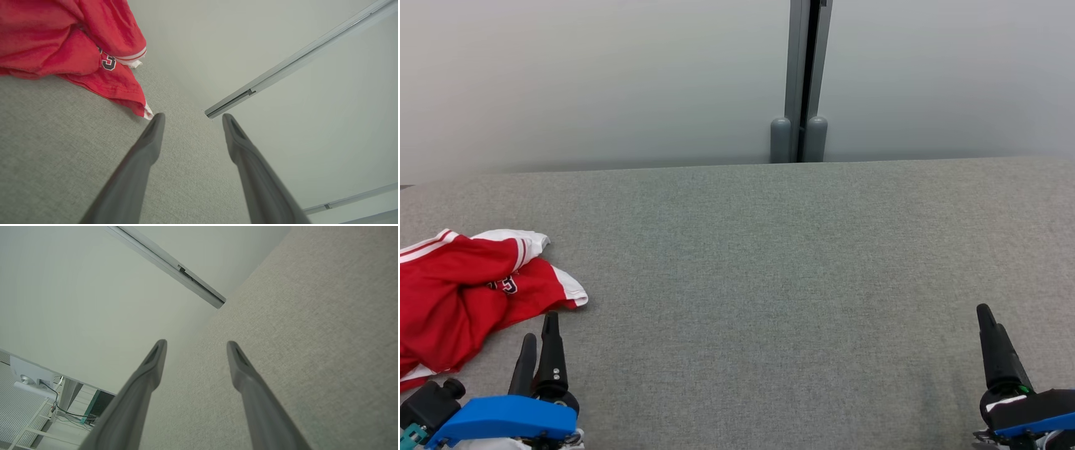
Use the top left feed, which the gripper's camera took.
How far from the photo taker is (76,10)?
14.5 cm

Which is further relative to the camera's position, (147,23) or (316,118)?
(316,118)

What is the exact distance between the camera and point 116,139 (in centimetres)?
18.8

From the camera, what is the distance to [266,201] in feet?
0.18

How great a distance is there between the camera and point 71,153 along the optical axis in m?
0.15

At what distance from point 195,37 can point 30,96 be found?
1.901 ft

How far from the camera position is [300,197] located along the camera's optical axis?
104.5 centimetres

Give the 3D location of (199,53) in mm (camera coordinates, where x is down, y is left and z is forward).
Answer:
(-231, -5, 658)

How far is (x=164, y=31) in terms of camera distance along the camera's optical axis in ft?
2.06

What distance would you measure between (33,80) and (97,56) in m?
0.07

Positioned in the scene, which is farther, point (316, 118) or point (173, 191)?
point (316, 118)

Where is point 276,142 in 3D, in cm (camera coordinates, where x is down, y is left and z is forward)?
(19.2, -43.0, 84.1)

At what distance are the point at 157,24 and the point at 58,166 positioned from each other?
2.048ft

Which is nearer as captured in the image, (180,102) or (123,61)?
(123,61)

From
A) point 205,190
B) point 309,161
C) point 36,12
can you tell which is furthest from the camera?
point 309,161

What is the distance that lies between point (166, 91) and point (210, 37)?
0.39 meters

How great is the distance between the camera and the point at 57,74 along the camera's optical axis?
0.17m

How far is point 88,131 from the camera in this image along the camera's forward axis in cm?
16.9

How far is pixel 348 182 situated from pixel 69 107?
1437 millimetres

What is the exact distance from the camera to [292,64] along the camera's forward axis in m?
0.64

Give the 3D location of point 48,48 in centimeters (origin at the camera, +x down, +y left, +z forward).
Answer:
(-5.8, 14.6, 14.3)

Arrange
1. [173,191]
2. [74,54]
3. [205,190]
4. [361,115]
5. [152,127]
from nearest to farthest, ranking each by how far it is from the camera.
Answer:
[152,127]
[74,54]
[173,191]
[205,190]
[361,115]

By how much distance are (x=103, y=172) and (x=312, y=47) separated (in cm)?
77.6
